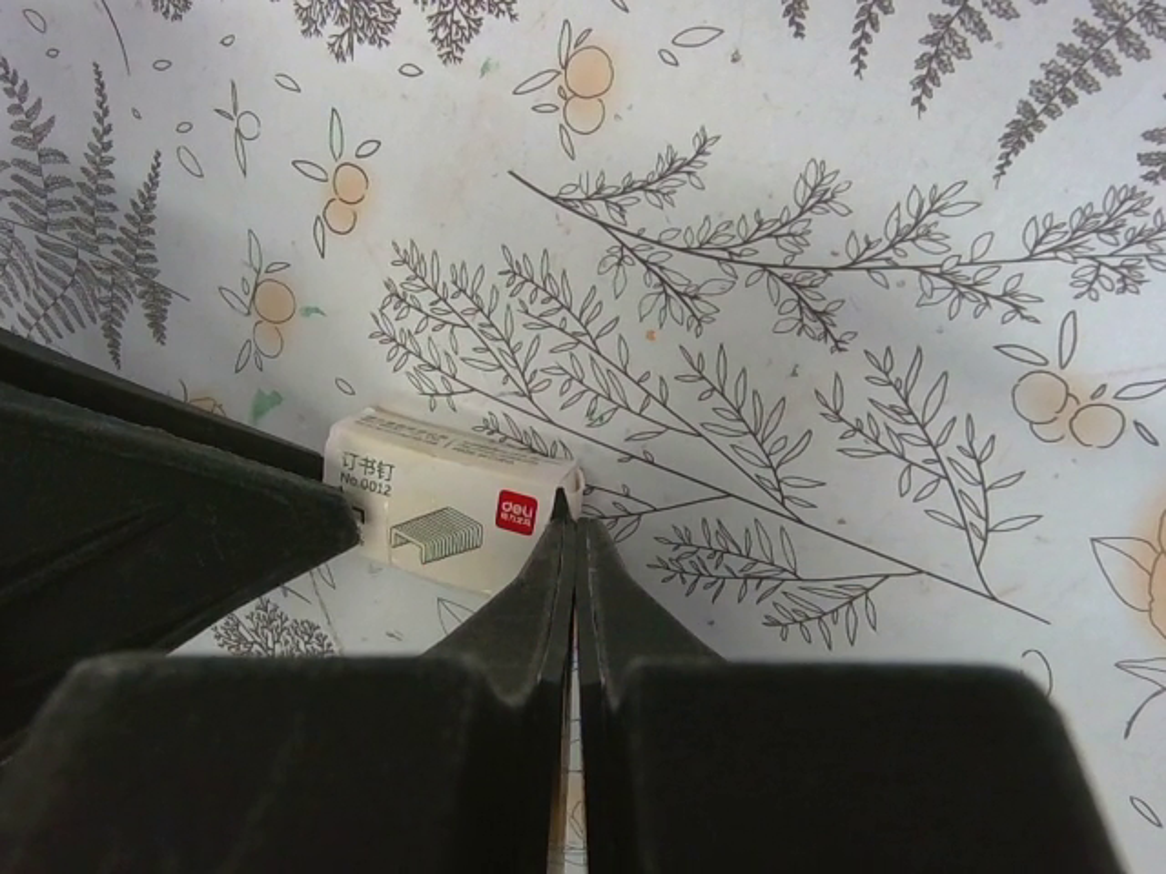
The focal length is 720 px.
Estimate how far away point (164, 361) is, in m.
0.19
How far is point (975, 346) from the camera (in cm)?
12.9
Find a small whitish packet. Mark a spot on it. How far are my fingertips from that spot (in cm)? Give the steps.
Where the fingertips would meet: at (576, 537), depth ≈ 14.9 cm
Small whitish packet: at (450, 505), depth ≈ 15.1 cm
Forward = object depth − fingertip depth = 15.1 − 14.9 = 0.2 cm
Right of the fingertips ≈ -2.7 cm
Down from the fingertips ≈ -0.6 cm
Distance = √(forward² + right² + down²) = √(0.2² + (-2.7)² + (-0.6)²) = 2.8 cm
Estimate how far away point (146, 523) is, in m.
0.12
